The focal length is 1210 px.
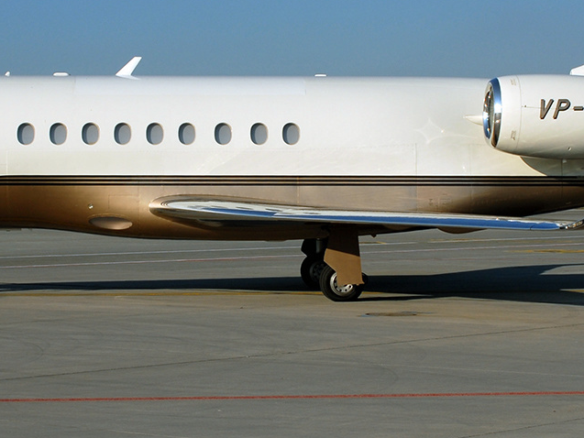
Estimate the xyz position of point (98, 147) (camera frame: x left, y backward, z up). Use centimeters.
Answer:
(310, -1951, 116)

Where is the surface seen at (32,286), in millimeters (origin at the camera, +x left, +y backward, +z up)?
(4708, -22252, -1216)

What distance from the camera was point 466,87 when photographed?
20.6m

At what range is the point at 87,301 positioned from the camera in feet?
64.8

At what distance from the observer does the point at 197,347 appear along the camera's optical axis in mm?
14582

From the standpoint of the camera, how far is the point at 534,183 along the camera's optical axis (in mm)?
20130

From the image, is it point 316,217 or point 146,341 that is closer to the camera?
point 146,341

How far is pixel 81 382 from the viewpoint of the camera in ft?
39.9

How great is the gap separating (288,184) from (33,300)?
4529 millimetres

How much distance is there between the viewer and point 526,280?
23468 millimetres

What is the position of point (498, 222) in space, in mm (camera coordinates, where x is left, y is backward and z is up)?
(-2980, -17496, -45)

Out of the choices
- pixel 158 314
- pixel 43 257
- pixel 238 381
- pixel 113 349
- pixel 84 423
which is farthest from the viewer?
pixel 43 257

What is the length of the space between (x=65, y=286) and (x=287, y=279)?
4271mm

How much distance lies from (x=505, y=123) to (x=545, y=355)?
618 centimetres

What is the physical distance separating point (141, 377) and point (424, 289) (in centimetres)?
1011

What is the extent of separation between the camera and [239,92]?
65.8 ft

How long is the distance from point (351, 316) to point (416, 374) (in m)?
5.05

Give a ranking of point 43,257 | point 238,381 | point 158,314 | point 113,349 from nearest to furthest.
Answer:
1. point 238,381
2. point 113,349
3. point 158,314
4. point 43,257

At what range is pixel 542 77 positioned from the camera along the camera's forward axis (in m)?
19.6

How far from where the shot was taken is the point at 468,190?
20.0 metres

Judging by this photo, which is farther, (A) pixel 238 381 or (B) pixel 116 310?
(B) pixel 116 310

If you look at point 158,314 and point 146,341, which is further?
point 158,314

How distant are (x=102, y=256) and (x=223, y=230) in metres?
10.4
